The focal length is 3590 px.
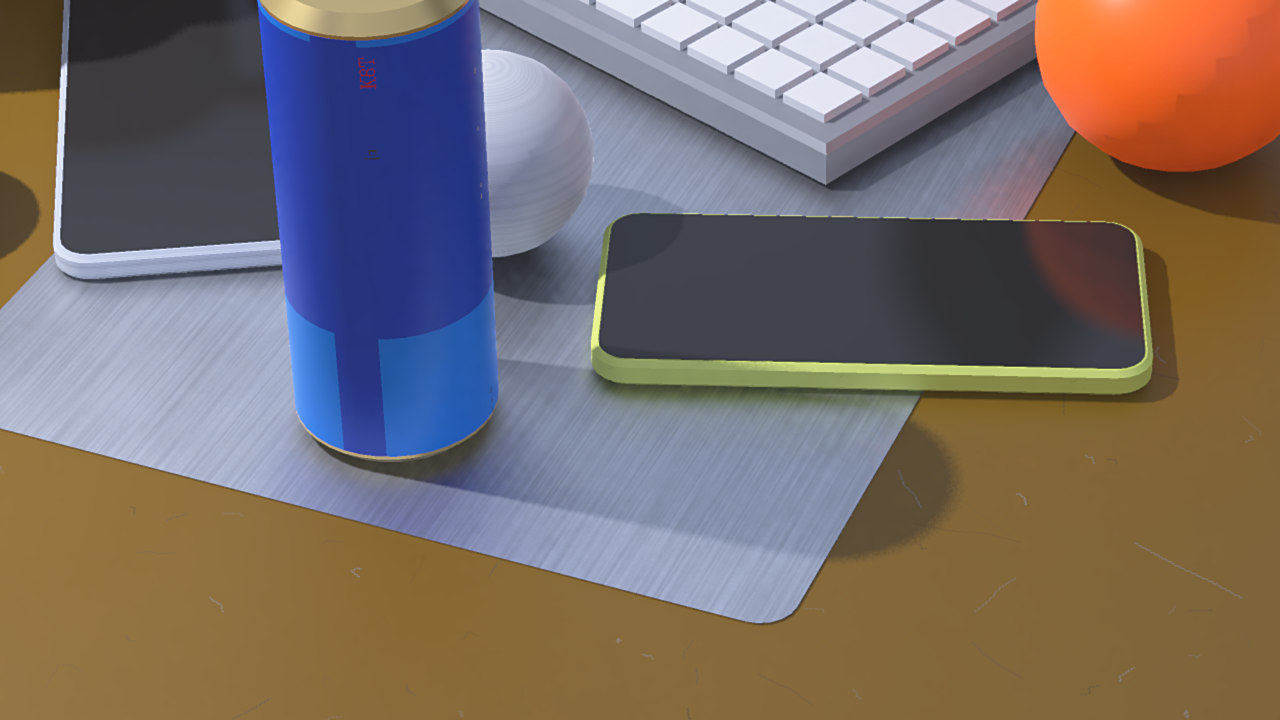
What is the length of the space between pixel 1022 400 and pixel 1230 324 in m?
0.067

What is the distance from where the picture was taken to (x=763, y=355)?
37.04 inches

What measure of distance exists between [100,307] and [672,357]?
0.526ft

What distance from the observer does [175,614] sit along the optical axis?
875 mm

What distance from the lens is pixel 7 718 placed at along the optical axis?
0.846m

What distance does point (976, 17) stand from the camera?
1.059 metres

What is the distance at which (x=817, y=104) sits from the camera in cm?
102.2

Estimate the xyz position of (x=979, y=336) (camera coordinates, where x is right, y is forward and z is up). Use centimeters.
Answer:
(9.0, 94.6, 0.6)

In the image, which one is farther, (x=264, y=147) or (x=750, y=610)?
(x=264, y=147)

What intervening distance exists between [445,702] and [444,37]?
6.19 inches

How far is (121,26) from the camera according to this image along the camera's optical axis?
1080 millimetres

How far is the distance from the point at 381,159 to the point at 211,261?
140mm

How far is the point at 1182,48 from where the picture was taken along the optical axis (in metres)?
0.973

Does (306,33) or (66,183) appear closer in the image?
(306,33)

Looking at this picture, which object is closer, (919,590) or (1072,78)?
(919,590)

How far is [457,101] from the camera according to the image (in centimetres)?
86.3

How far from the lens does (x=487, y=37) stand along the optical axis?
3.565 ft

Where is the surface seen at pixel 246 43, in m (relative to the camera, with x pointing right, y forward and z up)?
(-0.117, 1.071, 0.094)

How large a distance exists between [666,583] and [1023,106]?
0.783ft

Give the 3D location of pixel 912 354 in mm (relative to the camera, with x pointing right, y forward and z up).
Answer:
(71, 940, 1)

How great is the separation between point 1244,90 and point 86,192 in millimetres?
323
